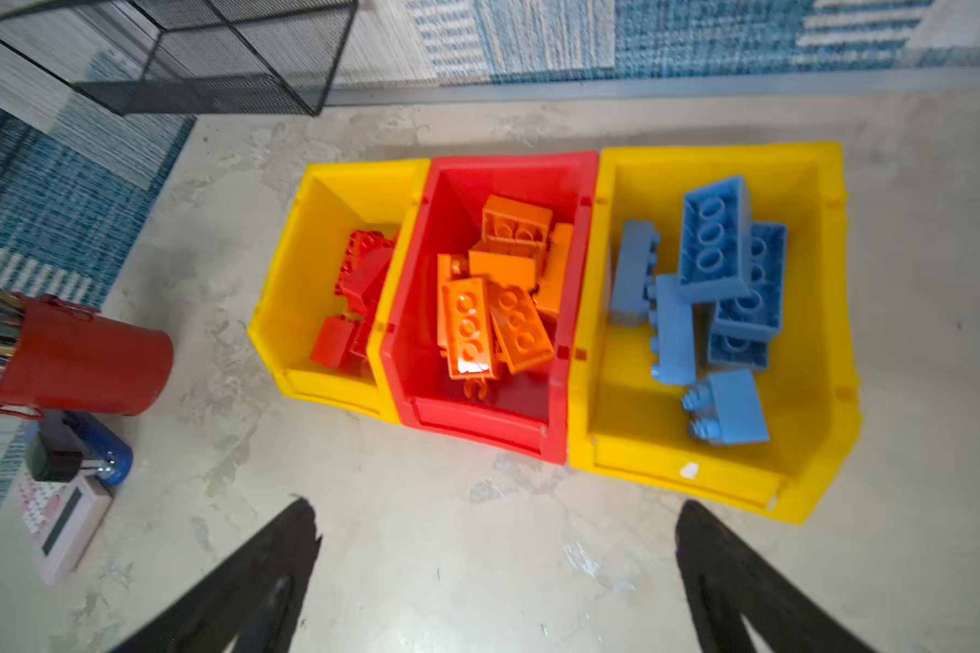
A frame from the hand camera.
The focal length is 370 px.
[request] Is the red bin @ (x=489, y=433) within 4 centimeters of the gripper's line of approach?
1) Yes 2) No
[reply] 2) No
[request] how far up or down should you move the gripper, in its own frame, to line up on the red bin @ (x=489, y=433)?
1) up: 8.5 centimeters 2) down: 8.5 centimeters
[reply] 2) down: 8.5 centimeters
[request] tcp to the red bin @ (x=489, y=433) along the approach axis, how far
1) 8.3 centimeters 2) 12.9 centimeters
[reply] 2) 12.9 centimeters
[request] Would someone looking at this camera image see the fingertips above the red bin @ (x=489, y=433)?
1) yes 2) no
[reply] 2) no
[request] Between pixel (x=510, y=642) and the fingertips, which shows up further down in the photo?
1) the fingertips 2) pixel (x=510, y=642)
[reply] 2) pixel (x=510, y=642)
